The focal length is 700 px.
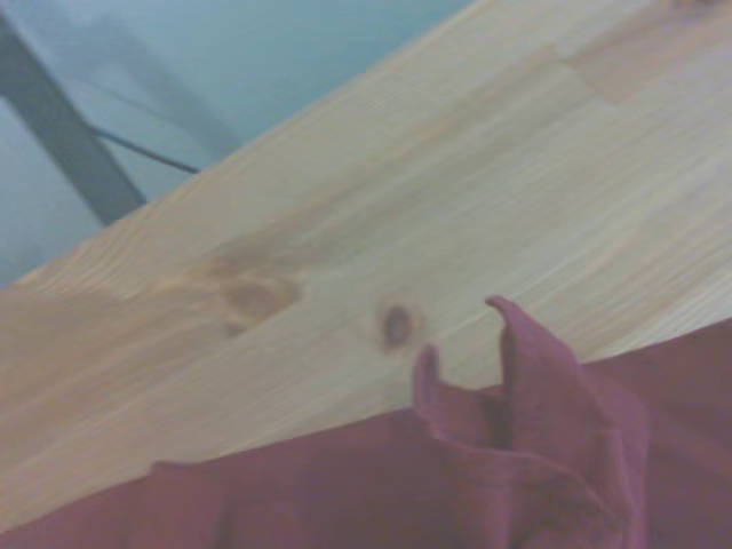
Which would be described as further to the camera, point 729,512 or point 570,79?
point 570,79

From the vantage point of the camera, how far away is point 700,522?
221mm

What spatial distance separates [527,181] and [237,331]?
0.13 m

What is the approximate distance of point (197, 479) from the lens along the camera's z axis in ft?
0.82

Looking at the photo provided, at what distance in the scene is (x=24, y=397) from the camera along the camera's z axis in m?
0.29

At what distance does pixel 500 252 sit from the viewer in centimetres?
27.6

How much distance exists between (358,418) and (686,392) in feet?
0.37

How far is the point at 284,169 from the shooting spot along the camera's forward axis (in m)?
0.32

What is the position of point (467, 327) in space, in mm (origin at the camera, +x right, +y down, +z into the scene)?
(39, 19, 265)

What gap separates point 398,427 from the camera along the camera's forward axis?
0.817 ft

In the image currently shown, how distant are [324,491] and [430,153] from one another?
0.15m

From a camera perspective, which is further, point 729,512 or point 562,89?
point 562,89

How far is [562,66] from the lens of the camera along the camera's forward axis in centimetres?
30.8

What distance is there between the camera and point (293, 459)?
9.91 inches

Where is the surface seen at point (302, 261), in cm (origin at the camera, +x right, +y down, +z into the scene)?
(-2.6, -0.7, 29.2)

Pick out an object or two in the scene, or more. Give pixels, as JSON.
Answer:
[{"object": "shorts", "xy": [482, 469]}]

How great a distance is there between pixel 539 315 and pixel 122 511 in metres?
0.17
